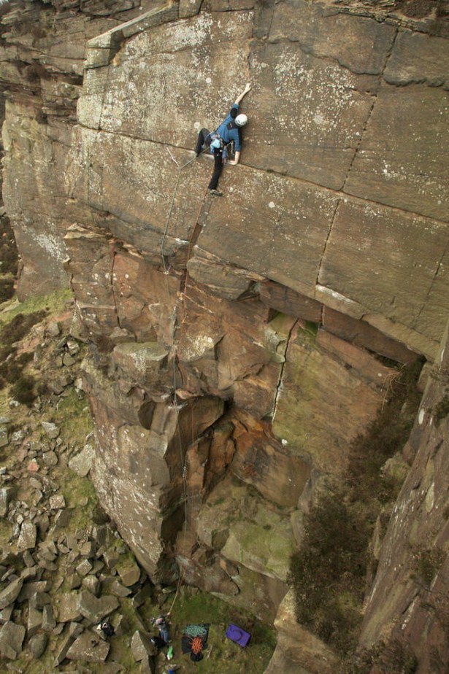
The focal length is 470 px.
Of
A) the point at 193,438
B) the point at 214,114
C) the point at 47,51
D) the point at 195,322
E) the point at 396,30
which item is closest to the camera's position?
the point at 396,30

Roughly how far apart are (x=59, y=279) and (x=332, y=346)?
12567 mm

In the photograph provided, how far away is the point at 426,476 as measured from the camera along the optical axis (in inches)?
163

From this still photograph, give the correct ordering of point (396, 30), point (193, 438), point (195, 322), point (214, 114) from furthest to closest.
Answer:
1. point (193, 438)
2. point (195, 322)
3. point (214, 114)
4. point (396, 30)

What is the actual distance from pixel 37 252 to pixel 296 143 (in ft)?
43.2

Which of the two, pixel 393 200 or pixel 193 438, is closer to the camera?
pixel 393 200

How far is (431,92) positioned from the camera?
182 inches

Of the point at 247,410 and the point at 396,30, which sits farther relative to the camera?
the point at 247,410

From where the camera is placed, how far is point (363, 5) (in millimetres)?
4836

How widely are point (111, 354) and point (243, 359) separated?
10.1 feet

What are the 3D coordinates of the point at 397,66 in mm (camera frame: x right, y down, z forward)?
(1752, -2746, 4738)

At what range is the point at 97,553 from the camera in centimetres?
1021

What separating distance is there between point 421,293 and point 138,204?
4.29 metres

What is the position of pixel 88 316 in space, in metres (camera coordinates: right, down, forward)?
(-2.59, -0.40, 8.93)

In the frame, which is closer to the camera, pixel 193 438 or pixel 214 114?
pixel 214 114

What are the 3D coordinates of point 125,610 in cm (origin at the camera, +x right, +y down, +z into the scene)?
(-202, 558, 953)

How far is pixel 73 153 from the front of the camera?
7.73 m

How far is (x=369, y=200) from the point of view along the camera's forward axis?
523cm

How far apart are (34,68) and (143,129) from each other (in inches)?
365

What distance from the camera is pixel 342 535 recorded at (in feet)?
19.8

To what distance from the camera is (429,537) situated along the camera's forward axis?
3604 millimetres

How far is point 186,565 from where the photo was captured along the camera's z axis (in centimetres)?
1009

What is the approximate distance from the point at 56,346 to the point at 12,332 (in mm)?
2350
